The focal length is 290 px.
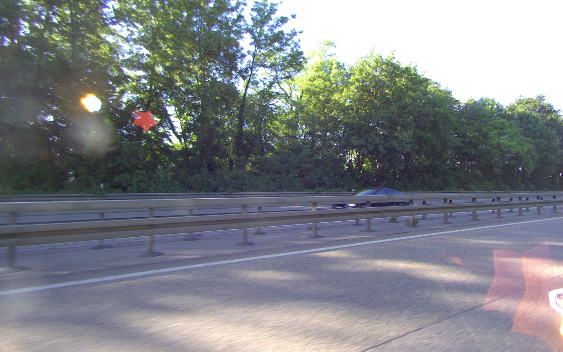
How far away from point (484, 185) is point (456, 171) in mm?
3787

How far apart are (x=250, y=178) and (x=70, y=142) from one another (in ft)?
41.4

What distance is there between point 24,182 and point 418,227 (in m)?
21.4

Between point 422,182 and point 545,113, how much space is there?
29.7 meters

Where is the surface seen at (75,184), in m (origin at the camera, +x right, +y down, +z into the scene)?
(-13.40, 0.42, 18.57)

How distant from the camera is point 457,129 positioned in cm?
3946

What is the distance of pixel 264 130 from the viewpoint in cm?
2888

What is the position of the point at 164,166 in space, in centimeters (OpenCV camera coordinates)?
(-975, -91, 2363)

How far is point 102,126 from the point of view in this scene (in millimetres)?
19036

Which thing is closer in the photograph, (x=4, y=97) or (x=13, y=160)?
(x=4, y=97)

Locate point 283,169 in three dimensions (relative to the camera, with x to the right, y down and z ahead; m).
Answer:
(-0.02, -0.75, 27.86)

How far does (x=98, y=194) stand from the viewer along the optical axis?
16.8 m

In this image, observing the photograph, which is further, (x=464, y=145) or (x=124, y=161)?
(x=464, y=145)

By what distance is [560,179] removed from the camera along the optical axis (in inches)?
2154

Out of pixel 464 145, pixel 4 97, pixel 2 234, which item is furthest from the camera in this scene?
pixel 464 145

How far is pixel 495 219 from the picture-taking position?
10.7 m

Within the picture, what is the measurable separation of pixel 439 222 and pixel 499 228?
5.59 feet

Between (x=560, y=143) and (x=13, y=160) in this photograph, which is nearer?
(x=13, y=160)

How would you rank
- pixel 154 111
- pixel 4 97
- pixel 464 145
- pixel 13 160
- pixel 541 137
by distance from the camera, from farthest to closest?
pixel 541 137, pixel 464 145, pixel 154 111, pixel 13 160, pixel 4 97

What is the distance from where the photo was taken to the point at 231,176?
23.8m

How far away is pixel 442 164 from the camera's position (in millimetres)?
35895

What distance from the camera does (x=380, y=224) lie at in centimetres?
982

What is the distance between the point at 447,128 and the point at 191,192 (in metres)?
30.8
